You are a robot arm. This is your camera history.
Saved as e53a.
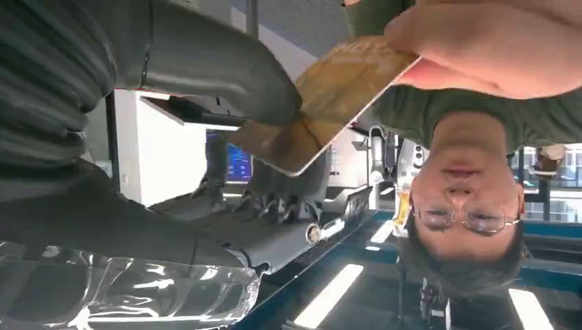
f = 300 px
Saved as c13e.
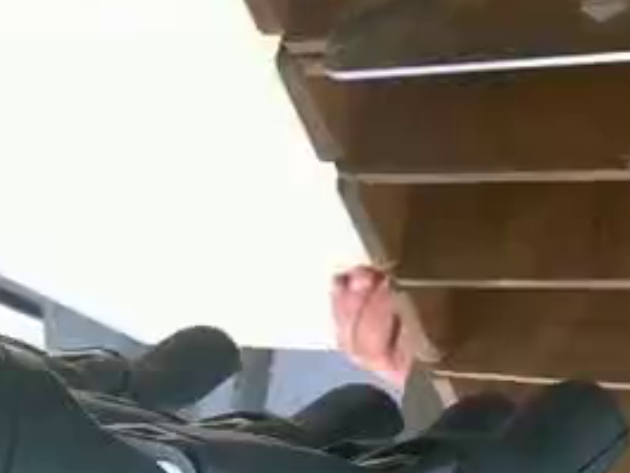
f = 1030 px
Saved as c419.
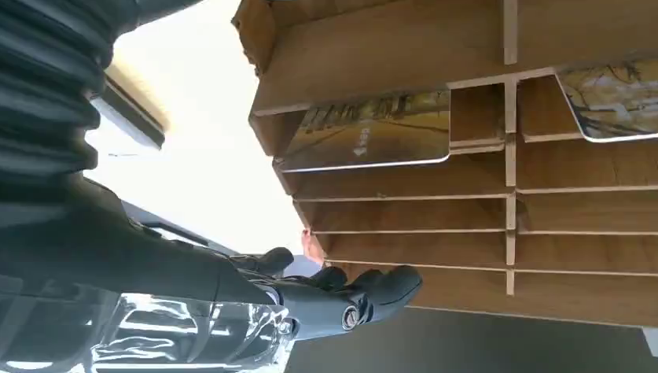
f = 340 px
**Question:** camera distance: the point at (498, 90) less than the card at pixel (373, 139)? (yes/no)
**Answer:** No.

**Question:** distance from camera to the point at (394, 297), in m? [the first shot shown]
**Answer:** 3.00 m.

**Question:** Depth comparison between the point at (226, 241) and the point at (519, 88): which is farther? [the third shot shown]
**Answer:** The point at (226, 241).

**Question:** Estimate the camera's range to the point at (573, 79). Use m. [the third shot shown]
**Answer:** 0.10 m.

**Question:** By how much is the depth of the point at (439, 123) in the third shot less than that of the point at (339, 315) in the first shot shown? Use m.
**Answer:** 2.58 m.

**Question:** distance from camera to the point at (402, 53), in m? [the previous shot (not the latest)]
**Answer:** 0.10 m.

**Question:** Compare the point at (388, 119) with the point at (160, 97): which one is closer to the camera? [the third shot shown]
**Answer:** The point at (388, 119).

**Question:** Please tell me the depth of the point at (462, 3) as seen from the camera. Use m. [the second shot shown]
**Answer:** 0.10 m.

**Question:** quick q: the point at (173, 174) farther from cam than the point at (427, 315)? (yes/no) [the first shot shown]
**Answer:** Yes.

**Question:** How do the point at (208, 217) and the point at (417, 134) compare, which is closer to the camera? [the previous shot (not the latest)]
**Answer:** The point at (417, 134).

